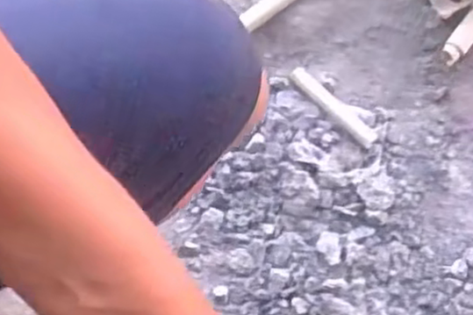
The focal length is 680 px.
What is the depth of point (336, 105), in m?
0.707
